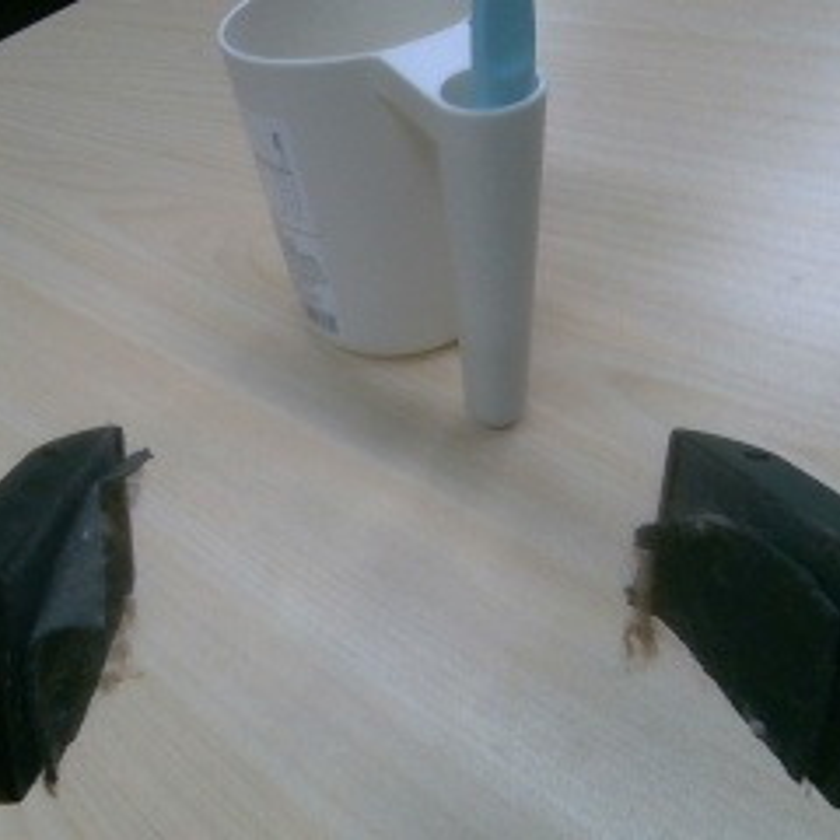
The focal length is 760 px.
If the aim is to nudge the cup so it ends up further from the tube, should the gripper contact the cup on its left or right side from the camera's perspective? -> Right.
Is it untrue that the cup is not left of the tube? -> Yes.
